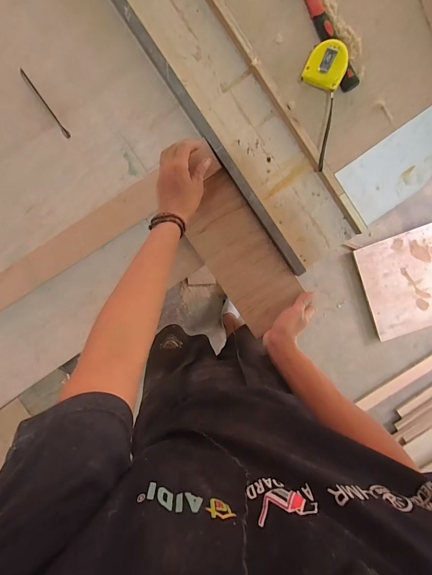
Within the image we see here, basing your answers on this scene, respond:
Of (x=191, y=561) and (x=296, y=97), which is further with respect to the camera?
(x=296, y=97)

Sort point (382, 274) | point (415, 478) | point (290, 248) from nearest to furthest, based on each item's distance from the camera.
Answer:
point (415, 478), point (290, 248), point (382, 274)

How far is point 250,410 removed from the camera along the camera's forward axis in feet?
1.28

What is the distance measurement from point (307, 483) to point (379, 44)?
2.367 ft

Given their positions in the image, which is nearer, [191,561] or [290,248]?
[191,561]

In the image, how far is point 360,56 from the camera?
0.55 m

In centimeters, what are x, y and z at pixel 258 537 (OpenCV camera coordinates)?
(2.8, 16.8, 19.6)

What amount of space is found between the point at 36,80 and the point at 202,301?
1107 millimetres

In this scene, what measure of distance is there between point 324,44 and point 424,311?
1.44 metres

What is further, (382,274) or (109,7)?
(382,274)

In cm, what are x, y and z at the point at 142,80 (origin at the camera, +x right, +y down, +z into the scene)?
(-14.0, -39.7, 56.2)

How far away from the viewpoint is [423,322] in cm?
151.0

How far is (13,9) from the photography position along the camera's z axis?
56.2 centimetres

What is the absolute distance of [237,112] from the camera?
54.7 centimetres

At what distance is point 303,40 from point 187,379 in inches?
26.74

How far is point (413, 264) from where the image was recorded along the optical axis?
147.2 cm

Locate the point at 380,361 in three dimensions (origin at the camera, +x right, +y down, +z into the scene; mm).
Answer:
(873, 394, 1558)

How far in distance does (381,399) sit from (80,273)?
1.66 m

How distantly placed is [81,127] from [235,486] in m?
0.65

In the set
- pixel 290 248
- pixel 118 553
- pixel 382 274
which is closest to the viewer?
pixel 118 553

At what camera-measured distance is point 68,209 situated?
0.59 m

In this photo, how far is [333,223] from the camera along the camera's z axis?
22.40 inches

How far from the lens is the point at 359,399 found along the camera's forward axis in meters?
1.56
